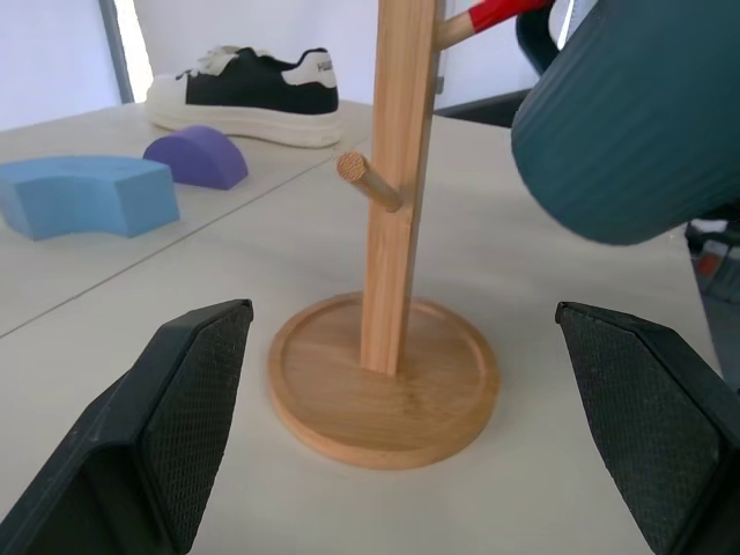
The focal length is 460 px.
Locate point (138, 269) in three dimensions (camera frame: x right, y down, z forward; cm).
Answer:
(-16.7, -0.6, 32.8)

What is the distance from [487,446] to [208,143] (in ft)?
1.253

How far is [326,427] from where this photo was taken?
0.693ft

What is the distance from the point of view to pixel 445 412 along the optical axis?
22.3 cm

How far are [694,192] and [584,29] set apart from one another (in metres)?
0.056

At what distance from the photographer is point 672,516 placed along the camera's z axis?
65 millimetres

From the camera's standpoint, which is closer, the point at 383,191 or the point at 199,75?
the point at 383,191

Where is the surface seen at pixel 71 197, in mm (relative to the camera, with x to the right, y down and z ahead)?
(-235, -64, 357)

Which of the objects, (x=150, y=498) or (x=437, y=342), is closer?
(x=150, y=498)

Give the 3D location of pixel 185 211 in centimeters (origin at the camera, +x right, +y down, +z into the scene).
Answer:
(-16.7, -6.2, 41.4)

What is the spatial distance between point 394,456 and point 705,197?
5.99 inches

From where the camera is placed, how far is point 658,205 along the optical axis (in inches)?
5.32

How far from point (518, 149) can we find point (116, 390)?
0.457 feet

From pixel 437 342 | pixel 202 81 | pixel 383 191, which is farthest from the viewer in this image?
pixel 202 81

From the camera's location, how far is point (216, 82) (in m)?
0.573

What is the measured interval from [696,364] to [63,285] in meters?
0.353

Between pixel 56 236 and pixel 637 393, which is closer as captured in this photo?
pixel 637 393

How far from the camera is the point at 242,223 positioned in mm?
400

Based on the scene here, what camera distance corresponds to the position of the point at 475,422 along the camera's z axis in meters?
0.220

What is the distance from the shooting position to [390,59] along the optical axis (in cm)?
16.4

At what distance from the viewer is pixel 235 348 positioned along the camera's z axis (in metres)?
0.092

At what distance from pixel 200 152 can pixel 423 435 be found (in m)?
0.361

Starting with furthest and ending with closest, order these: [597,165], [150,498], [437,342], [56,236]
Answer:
[56,236], [437,342], [597,165], [150,498]
